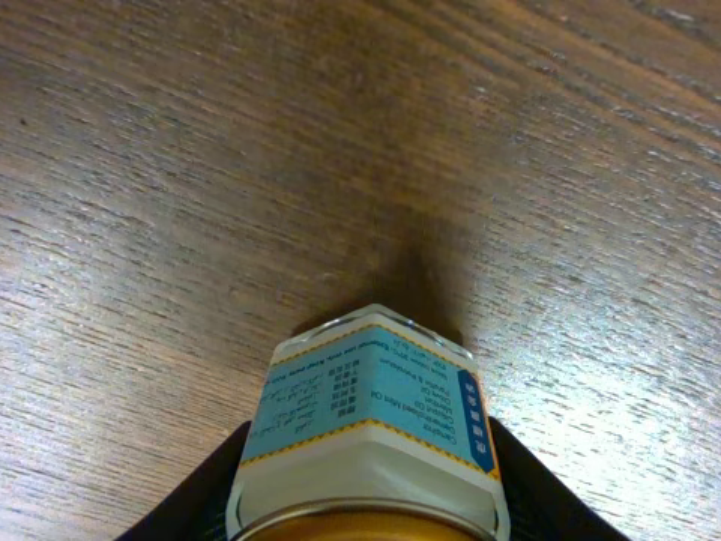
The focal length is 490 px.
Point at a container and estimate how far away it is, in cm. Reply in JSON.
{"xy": [367, 466], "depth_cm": 6.4}
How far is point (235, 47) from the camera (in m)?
0.07
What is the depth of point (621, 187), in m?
0.08
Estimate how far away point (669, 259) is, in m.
0.09
